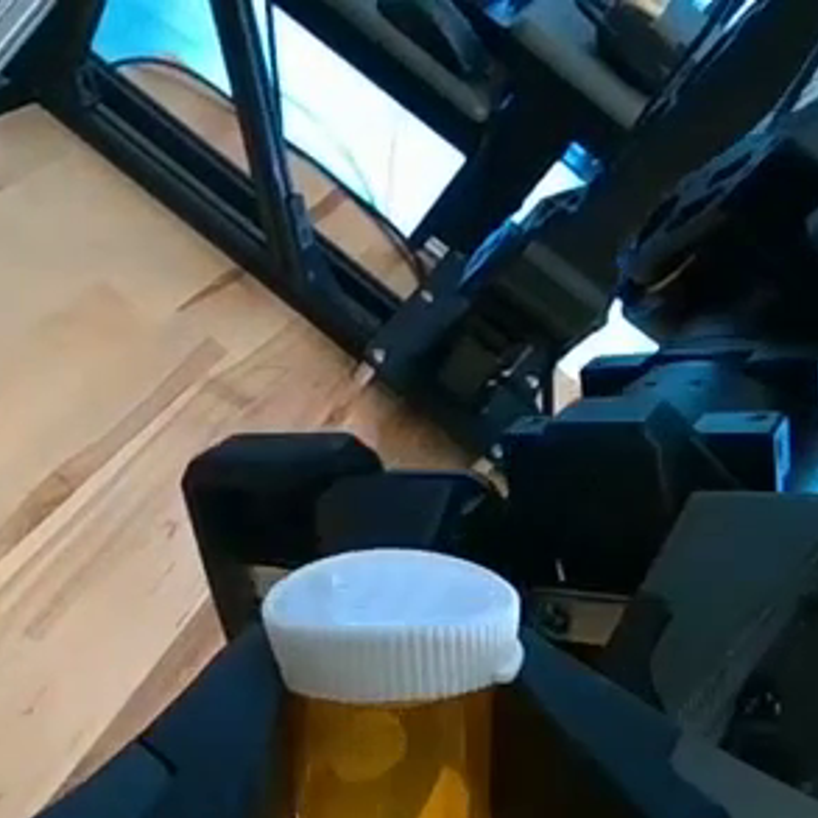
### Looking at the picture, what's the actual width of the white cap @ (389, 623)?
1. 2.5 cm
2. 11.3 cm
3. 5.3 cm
1

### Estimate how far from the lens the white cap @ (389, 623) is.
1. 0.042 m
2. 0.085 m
2

